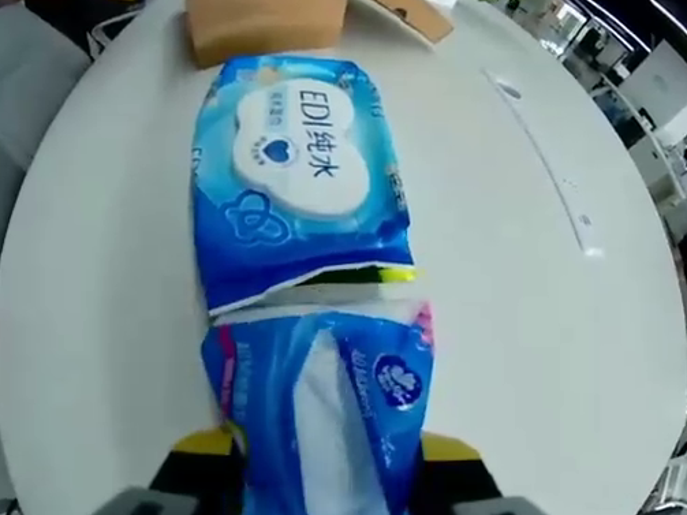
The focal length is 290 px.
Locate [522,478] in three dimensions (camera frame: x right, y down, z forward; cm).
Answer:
(13.8, 15.4, 13.3)

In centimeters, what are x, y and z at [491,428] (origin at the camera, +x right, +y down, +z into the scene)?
(9.9, 10.6, 14.5)

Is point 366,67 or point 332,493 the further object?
point 366,67

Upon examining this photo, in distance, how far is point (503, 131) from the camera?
0.858ft

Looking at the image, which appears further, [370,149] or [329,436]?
[370,149]

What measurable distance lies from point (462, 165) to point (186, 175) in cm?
21.2

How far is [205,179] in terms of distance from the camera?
0.423 ft

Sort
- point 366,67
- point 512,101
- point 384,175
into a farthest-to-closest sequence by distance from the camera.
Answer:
point 512,101
point 366,67
point 384,175

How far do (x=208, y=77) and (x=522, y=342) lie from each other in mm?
352

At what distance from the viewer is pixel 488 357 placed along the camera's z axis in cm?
16.2

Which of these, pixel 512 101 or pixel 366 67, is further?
pixel 512 101

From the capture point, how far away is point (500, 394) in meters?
0.155

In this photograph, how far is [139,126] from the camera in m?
0.185

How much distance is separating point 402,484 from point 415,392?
0.035 metres

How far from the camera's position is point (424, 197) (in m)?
0.198

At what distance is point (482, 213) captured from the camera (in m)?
0.205

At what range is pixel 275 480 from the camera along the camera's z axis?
0.068 metres

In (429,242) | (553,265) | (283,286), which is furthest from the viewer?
(553,265)

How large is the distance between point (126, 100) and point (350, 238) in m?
0.276

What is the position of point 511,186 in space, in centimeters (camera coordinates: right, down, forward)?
(15.3, -7.0, 22.7)

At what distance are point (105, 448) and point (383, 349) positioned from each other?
0.566ft

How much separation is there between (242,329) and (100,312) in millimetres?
117

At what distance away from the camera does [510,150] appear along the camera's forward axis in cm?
25.0
